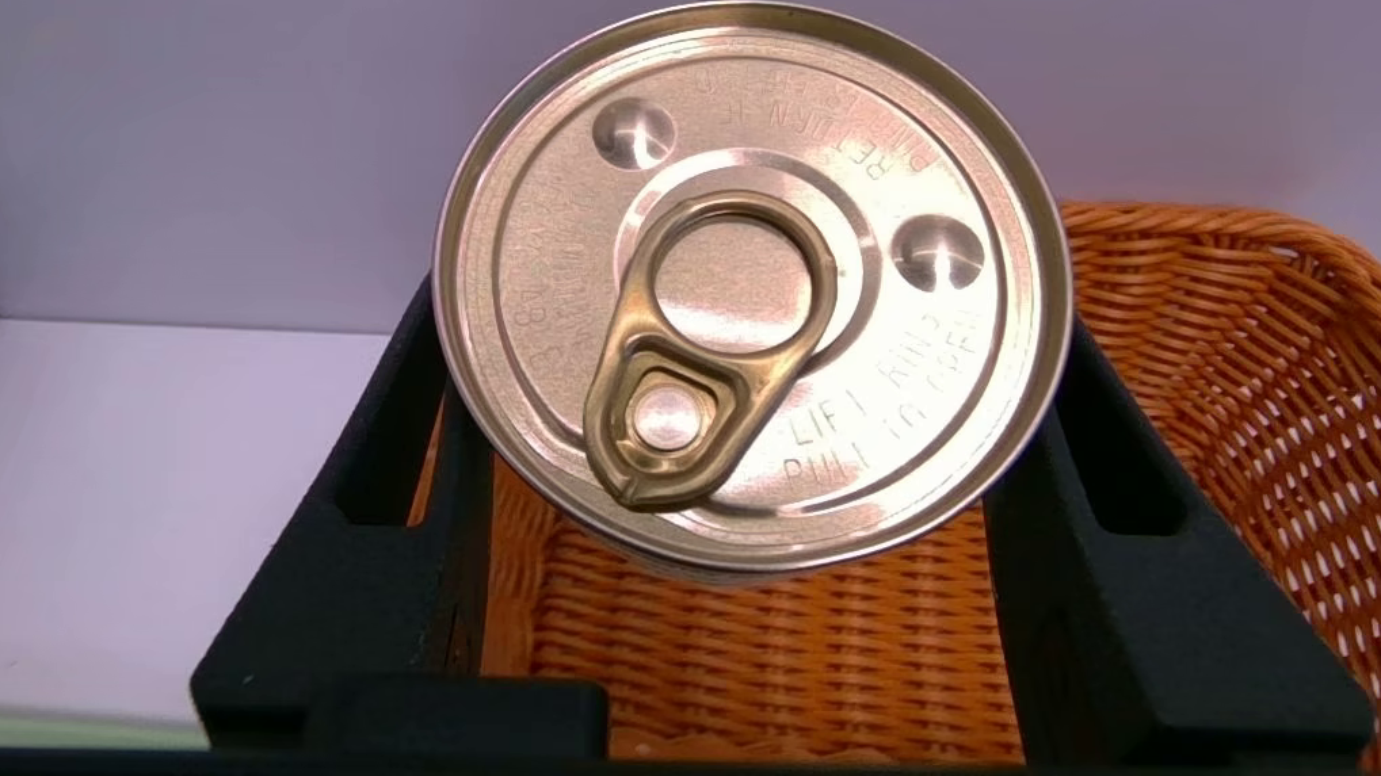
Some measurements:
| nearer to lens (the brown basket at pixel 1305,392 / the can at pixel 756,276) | the can |
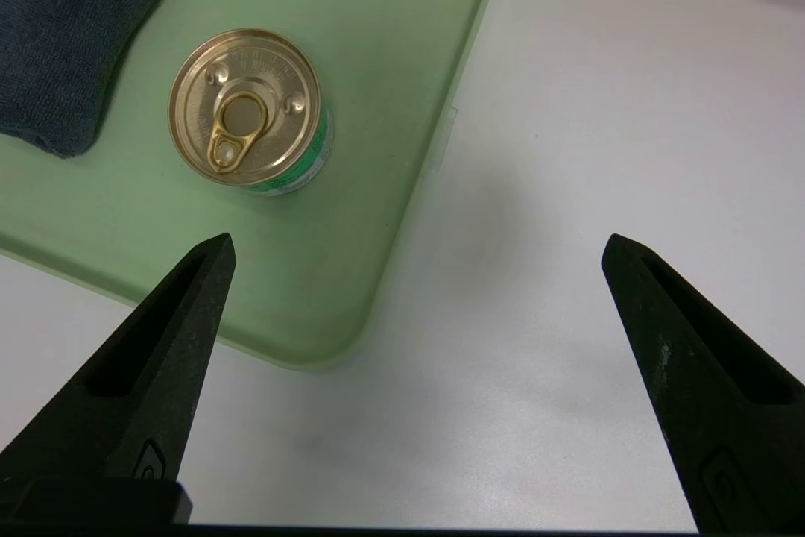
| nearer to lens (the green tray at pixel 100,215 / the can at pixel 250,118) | the can |
